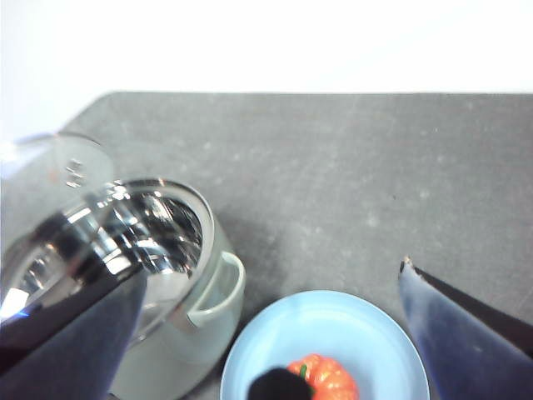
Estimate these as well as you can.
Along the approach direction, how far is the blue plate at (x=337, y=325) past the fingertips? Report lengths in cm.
about 22.7 cm

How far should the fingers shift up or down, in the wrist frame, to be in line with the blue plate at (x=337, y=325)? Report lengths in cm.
down 21.3 cm

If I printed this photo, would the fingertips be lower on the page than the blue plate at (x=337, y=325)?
no

